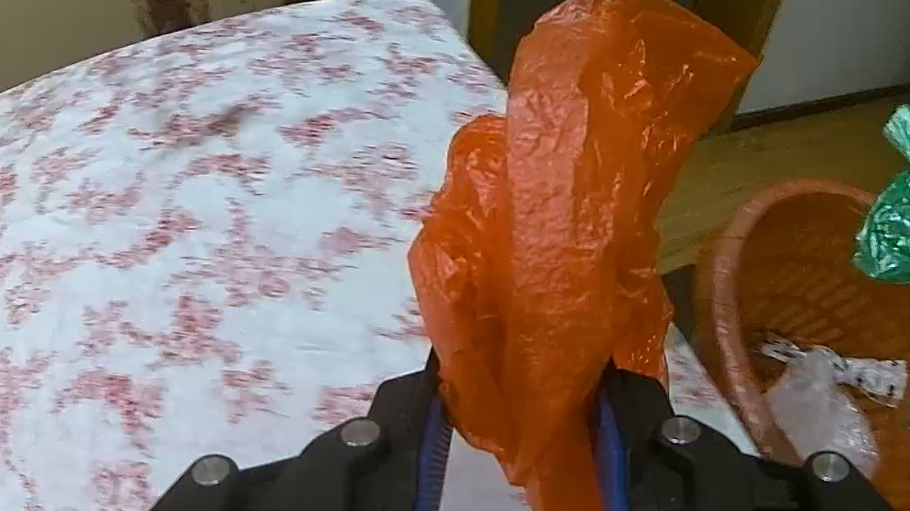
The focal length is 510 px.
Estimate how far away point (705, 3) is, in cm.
154.1
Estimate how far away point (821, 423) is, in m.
0.317
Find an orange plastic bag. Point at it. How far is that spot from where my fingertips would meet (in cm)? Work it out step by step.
Where the fingertips would meet: at (519, 348), depth ≈ 13.1 cm
Orange plastic bag: at (566, 238), depth ≈ 8.6 cm
Ahead = object depth − fingertip depth = 8.6 − 13.1 = -4.5 cm
Right of the fingertips ≈ 0.8 cm
Down from the fingertips ≈ -3.1 cm
Total distance = √(ahead² + right² + down²) = √((-4.5)² + 0.8² + (-3.1)²) = 5.5 cm
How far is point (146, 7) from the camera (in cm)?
40.3
